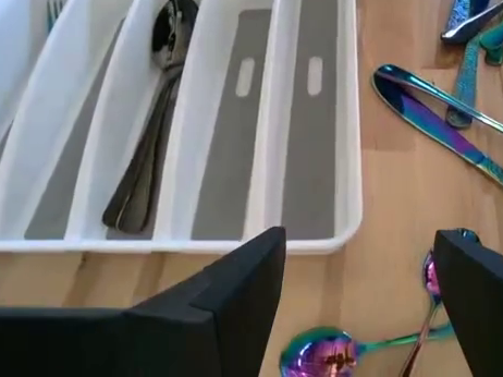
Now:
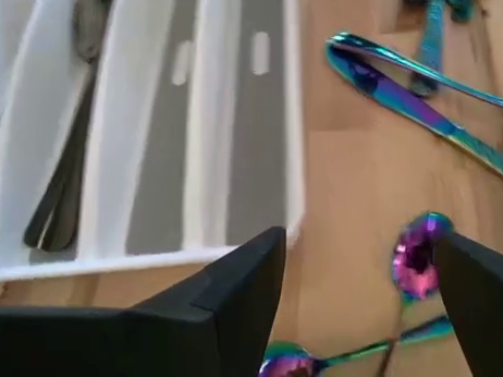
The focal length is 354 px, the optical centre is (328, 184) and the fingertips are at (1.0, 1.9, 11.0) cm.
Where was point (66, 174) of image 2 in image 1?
[140, 168]
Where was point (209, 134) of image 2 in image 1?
[271, 143]
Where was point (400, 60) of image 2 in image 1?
[438, 94]
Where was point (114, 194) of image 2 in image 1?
[185, 187]
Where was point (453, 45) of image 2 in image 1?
[485, 84]
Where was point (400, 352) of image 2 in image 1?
[427, 345]
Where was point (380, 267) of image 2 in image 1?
[413, 271]
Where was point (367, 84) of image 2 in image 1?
[409, 112]
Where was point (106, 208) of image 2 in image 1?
[178, 199]
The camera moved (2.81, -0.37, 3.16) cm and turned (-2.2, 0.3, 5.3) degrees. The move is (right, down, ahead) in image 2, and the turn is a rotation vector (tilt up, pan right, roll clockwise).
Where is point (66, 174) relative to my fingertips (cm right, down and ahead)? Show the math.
In image 1: (140, 168)
Lens distortion: small
Without the rotation = (140, 168) rotated by (2.2, -0.3, -5.3) degrees = (136, 172)
Disparity in x = 136 − 66 = 70 px
Pixels from centre = 136 − 328 = -192 px
Depth = (focal length × move right − pixels from centre × move ahead) ÷ disparity = (354 × 2.81 − (-192) × 3.16) ÷ 70 = (994.74 − (-606.72)) ÷ 70 = 1601.46 ÷ 70 = 22.9 cm
Right of the camera ≈ -17.2 cm
Down from the camera ≈ -0.7 cm
Offset = (right, down, depth) − fingertips = (-17.2, -0.7, 22.9) − (1.0, 1.9, 11.0) = (-18.2, -2.6, 11.9) cm
Would closing now pinch that exact spot? no
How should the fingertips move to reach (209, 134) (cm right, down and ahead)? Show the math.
In image 1: (271, 143)
Lens distortion: small
Without the rotation = (271, 143) rotated by (2.2, -0.3, -5.3) degrees = (265, 135)
Disparity in x = 265 − 209 = 56 px
Pixels from centre = 265 − 328 = -63 px
Depth = (focal length × move right − pixels from centre × move ahead) ÷ disparity = (354 × 2.81 − (-63) × 3.16) ÷ 56 = (994.74 − (-199.08)) ÷ 56 = 1193.82 ÷ 56 = 21.3 cm
Right of the camera = (x − centre x) × depth ÷ focal length = (209 − 328) × 21.3 ÷ 354 = -7.2 cm
Down from the camera = (y − centre y) × depth ÷ focal length = (134 − 184) × 21.3 ÷ 354 = -3.0 cm
Offset = (right, down, depth) − fingertips = (-7.2, -3.0, 21.3) − (1.0, 1.9, 11.0) = (-8.2, -4.9, 10.3) cm
Would closing now pinch that exact spot? no
